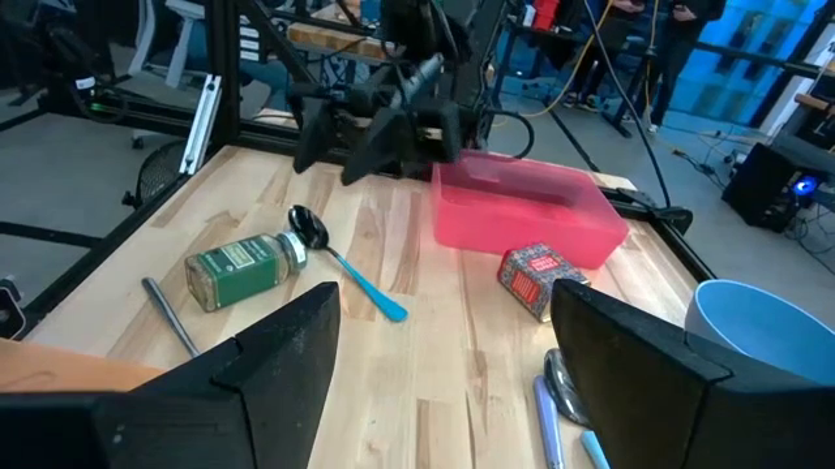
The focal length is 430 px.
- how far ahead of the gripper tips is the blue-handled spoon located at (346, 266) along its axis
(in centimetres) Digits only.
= 33.4
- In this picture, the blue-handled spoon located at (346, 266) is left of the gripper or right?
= left
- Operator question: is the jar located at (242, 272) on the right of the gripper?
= No.
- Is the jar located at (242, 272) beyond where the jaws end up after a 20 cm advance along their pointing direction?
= Yes.
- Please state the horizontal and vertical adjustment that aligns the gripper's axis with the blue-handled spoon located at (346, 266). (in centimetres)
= left 8.8, down 14.7
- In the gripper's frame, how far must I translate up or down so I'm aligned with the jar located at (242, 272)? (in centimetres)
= down 11.6
